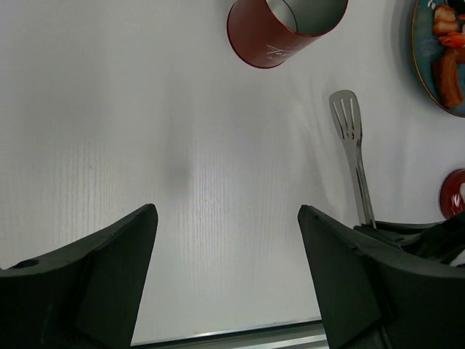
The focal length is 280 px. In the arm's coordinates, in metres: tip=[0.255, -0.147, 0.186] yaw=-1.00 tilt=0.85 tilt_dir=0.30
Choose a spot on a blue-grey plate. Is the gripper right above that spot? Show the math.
Blue-grey plate: pixel (426, 49)
Going straight down, the gripper lands at: (186, 185)
Gap right in the image: about 0.324 m
Gap up in the image: about 0.182 m
Image right, in the arm's axes = (cos(yaw), sin(yaw)) = (cos(-1.00), sin(-1.00)) = (0.540, -0.841)
Image up, in the arm's axes = (-sin(yaw), cos(yaw)) = (0.841, 0.540)
Move = gap right * image right + gap up * image up = 0.324 * (0.540, -0.841) + 0.182 * (0.841, 0.540) = (0.328, -0.174) m
Goal = tip + move = (0.255, -0.147) + (0.328, -0.174) = (0.583, -0.321) m
Length of the move = sqrt(0.328^2 + (-0.174)^2) = 0.371 m
Lined up (within 0.02 m)? 0.371 >= 0.02, so no
